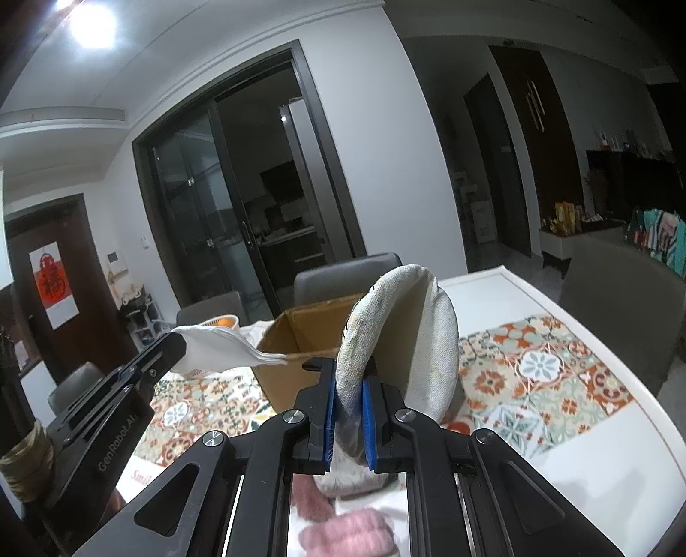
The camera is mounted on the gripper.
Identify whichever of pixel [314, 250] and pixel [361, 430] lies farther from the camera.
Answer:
Probably pixel [314, 250].
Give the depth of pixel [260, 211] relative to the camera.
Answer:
The camera is 3.75m from pixel [260, 211].
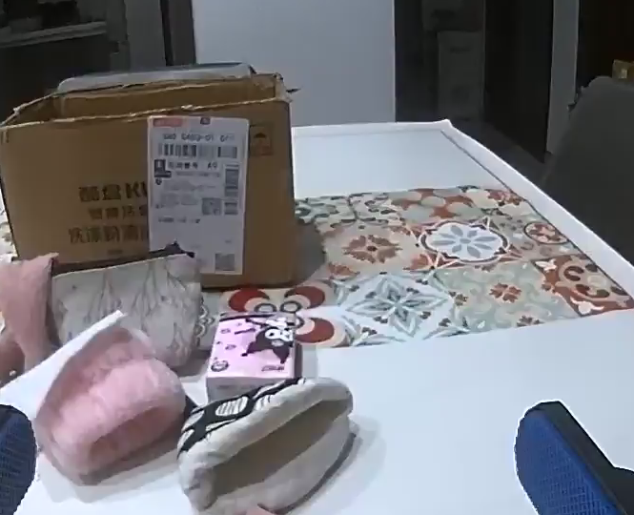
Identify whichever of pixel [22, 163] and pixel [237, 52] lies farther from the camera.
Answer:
Probably pixel [237, 52].
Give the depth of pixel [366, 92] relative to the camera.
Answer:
The camera is 1.72m from pixel [366, 92].
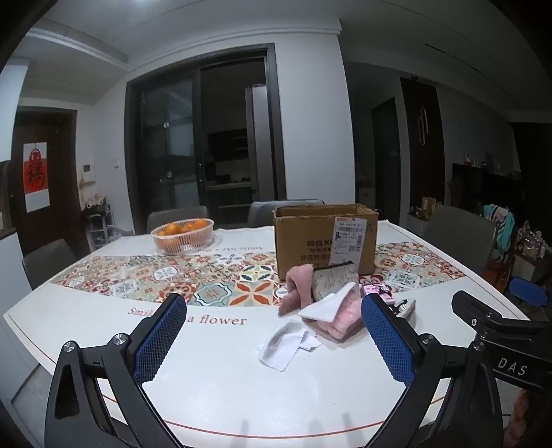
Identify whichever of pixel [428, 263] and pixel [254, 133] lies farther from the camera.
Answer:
Probably pixel [254, 133].
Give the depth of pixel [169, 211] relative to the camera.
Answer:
The camera is 1.02m from pixel [169, 211].
